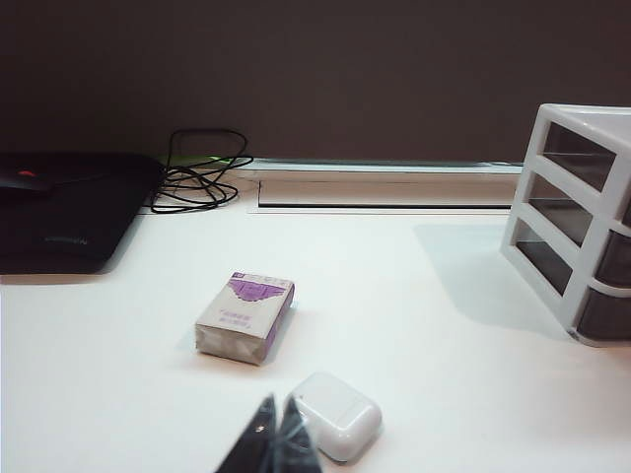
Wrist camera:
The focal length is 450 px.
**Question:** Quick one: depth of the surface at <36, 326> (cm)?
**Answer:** 35.2 cm.

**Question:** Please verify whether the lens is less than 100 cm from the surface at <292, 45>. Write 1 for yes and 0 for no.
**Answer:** 1

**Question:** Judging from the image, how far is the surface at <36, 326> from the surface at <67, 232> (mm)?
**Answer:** 117 mm.

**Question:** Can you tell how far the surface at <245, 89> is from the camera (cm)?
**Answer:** 60.8 cm.

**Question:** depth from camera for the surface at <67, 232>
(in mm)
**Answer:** 438 mm.

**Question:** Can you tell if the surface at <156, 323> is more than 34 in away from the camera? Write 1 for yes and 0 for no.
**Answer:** 0

